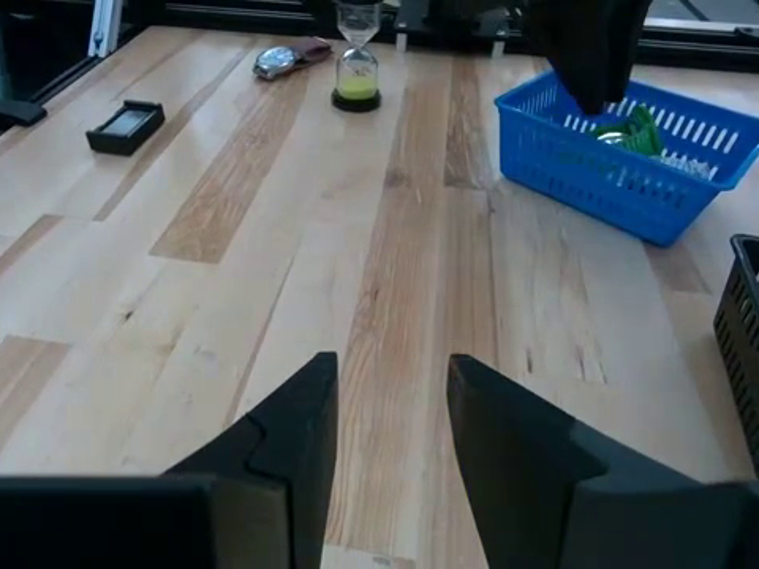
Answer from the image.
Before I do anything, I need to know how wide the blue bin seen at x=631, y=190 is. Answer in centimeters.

About 14.1 centimeters.

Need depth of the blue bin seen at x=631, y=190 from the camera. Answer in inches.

About 12.5 inches.

